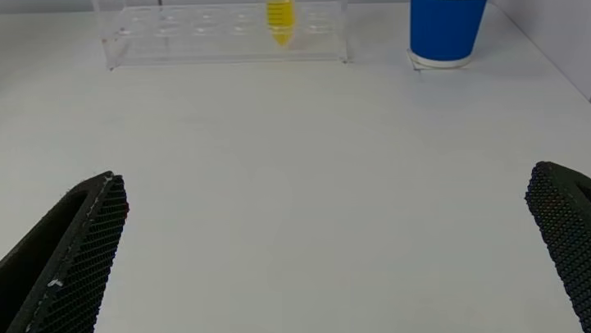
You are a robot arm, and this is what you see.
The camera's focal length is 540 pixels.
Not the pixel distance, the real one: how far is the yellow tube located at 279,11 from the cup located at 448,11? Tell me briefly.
approx 6.0 inches
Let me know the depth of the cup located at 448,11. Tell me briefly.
18.7 inches.
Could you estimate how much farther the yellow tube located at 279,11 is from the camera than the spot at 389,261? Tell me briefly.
Depth difference is 8.5 inches.
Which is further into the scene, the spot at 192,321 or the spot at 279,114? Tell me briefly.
The spot at 279,114 is the farther one.
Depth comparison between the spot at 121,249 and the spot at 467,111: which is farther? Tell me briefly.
I think the spot at 467,111.
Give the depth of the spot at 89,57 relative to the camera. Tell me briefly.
21.6 inches or so.
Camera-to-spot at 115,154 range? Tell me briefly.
It's roughly 15.5 inches from the lens.
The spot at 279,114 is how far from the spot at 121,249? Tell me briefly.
7.3 inches
